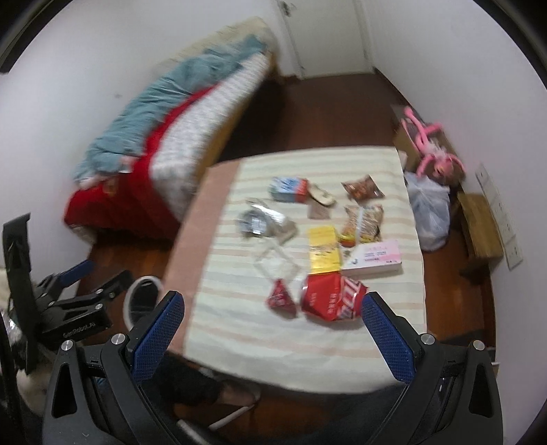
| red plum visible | No |
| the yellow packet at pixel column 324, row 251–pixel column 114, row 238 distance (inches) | 70.5 |
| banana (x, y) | No banana in this image |
